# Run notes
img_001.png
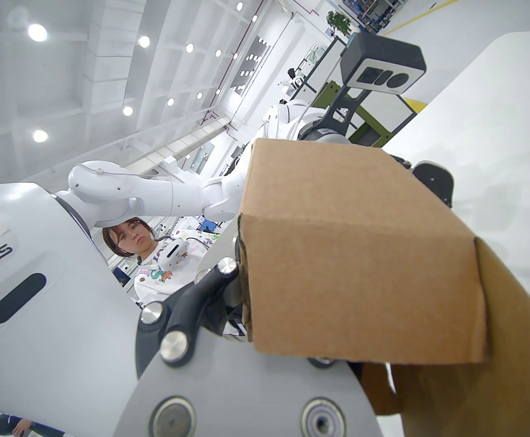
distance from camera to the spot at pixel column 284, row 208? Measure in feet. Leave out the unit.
0.2
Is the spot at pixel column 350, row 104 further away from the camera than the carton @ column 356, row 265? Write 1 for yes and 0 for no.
1
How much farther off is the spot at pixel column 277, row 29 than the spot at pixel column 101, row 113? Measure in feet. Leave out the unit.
2.3
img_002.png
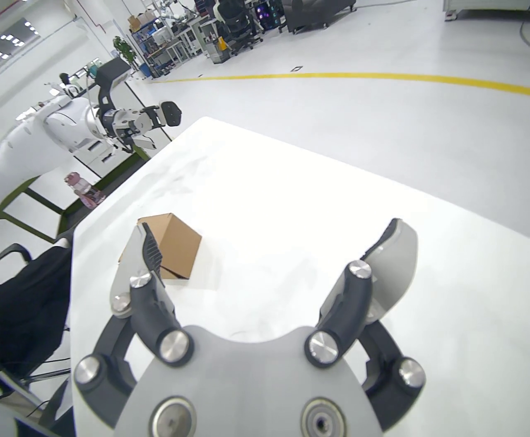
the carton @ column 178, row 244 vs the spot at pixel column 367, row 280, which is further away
carton @ column 178, row 244
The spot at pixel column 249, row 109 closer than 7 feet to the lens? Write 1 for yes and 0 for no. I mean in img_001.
0
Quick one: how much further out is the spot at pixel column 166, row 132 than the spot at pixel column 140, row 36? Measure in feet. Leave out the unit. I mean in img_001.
4.9
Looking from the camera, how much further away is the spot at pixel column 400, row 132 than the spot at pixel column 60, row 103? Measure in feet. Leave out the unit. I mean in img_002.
2.5
